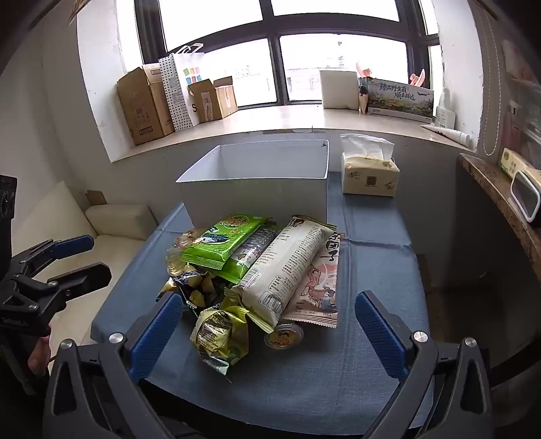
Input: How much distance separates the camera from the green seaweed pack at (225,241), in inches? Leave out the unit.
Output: 11.4
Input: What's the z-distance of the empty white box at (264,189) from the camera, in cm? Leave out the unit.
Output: 33.9
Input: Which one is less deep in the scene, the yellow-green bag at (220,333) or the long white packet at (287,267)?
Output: yellow-green bag
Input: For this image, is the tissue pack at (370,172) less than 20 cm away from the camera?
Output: No
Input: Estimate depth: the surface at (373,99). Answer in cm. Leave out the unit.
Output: 60.7
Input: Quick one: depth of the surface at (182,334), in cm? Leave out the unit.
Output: 26.8
